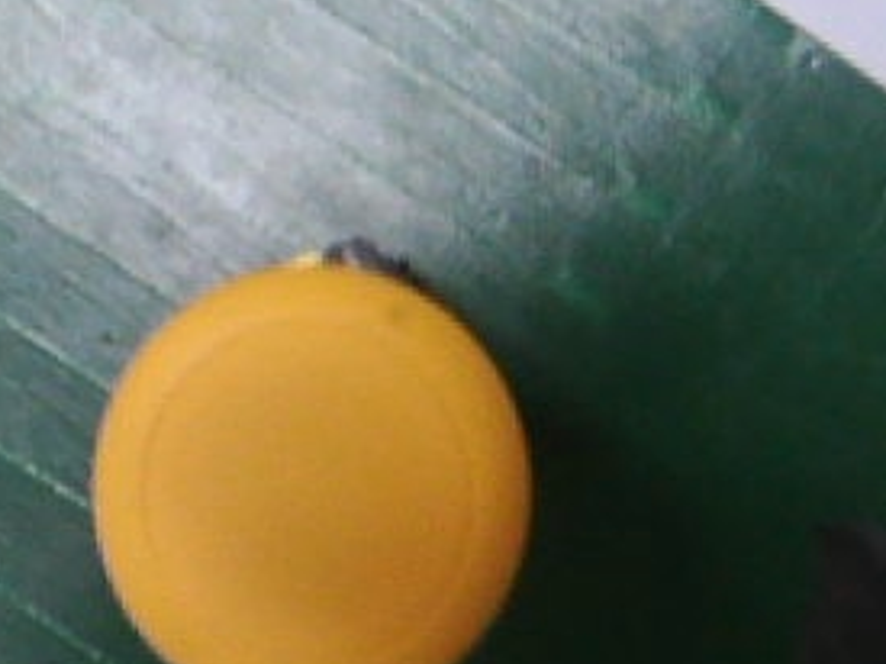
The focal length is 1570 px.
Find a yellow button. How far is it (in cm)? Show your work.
Position in the image: (310, 481)
Opposite edges: (115, 591), (507, 395)
Size in pixels = sqrt((507 - 115)^2 + (591 - 395)^2) = 438 px
Real size: about 4.2 cm
Depth = focal length * real size / size in pixels = 1570 * 4.2 / 438 = 15.1 cm
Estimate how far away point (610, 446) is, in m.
0.197
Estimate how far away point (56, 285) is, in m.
0.202
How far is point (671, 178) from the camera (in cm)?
19.6
